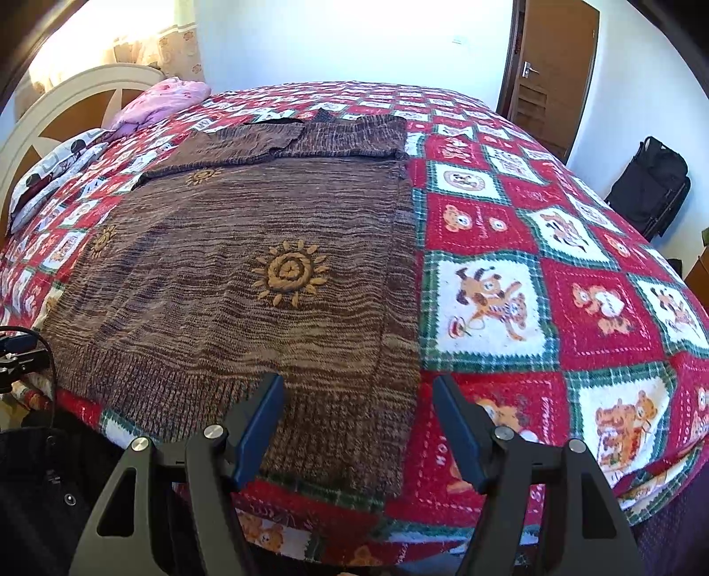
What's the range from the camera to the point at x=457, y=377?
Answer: 5.4 inches
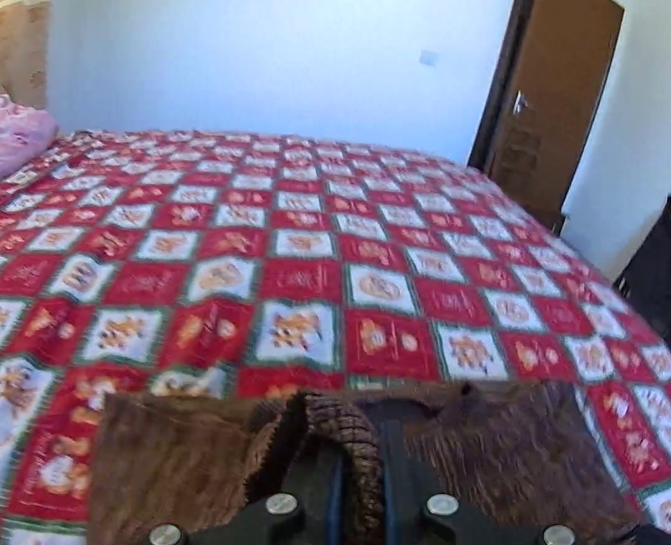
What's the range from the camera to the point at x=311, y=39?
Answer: 71.8 inches
